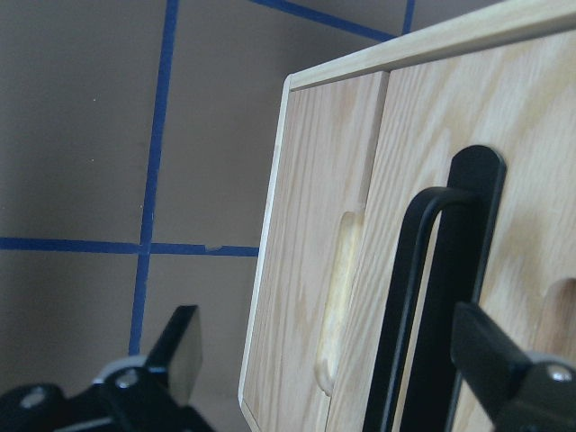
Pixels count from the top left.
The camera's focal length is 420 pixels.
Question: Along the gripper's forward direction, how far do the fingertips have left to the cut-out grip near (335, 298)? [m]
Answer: 0.123 m from the fingertips.

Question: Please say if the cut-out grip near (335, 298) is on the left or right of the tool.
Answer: The answer is right.

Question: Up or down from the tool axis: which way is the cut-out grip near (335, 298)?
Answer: It's down in the gripper's frame.

